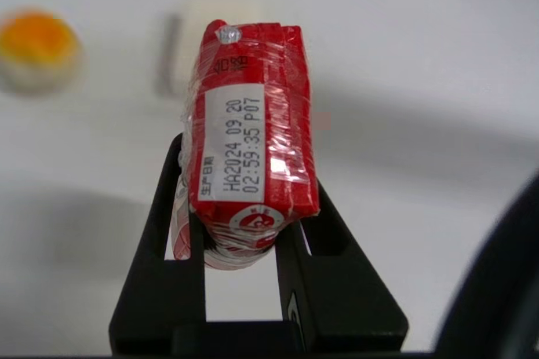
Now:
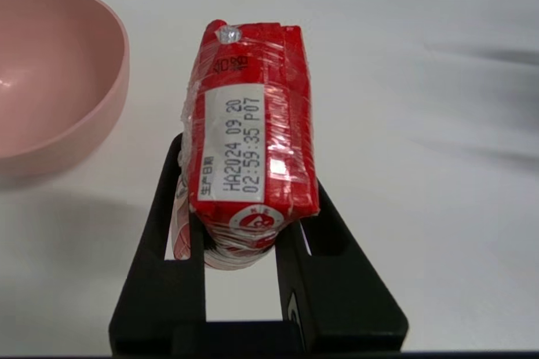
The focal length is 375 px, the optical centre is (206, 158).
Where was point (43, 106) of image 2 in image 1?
out of view
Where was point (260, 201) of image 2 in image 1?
moved
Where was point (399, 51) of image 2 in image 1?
out of view
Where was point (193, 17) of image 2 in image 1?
out of view
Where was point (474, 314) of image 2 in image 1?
out of view
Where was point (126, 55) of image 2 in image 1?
out of view
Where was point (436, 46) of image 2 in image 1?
out of view
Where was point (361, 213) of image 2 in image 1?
out of view
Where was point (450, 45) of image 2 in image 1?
out of view
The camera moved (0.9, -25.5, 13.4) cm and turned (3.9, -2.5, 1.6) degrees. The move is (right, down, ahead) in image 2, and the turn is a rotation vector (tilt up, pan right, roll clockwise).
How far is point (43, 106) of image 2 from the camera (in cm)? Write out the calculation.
Same point in image 1: out of view, so can't triangulate
Depth by eye ~ 31.4 cm
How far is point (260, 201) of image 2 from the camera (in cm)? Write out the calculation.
Same point in image 1: it moved, so can't triangulate
Depth by eye ~ 7.3 cm
